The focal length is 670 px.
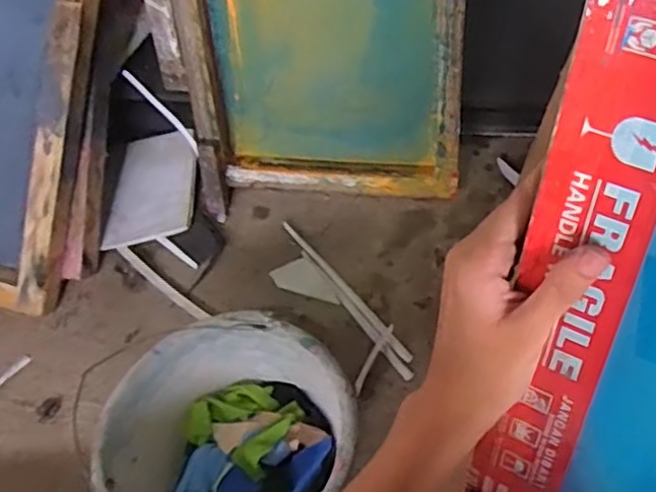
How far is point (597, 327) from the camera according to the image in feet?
0.916

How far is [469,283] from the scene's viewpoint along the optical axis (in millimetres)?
290

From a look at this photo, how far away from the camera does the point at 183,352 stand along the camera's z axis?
78.2cm

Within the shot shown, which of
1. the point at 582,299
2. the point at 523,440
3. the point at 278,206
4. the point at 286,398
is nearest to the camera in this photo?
the point at 582,299

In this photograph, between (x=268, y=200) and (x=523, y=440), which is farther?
(x=268, y=200)

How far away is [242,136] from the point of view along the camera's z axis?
0.983 metres

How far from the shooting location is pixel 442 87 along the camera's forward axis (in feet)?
2.753

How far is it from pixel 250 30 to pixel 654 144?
0.731m

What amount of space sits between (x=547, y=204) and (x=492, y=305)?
5.1 centimetres

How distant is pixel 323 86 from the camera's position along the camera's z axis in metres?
0.915

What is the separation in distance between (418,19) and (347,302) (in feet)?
1.263

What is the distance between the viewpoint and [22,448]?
0.912 meters

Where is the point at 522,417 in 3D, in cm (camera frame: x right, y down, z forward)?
(9.8, 8.5, 32.7)

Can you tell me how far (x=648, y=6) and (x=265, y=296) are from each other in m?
0.775

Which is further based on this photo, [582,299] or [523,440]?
[523,440]

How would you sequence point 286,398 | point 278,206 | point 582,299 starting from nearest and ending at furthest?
point 582,299 < point 286,398 < point 278,206

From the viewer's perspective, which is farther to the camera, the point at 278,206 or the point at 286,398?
the point at 278,206

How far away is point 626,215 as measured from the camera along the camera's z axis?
250 millimetres

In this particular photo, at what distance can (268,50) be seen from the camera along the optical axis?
892mm

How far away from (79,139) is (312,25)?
0.332m

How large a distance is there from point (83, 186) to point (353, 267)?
0.368 metres

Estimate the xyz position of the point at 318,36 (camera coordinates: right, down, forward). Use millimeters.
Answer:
(-7, -276, 873)

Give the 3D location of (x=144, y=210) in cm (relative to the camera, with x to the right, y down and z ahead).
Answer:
(-25.3, -5.5, 102.6)
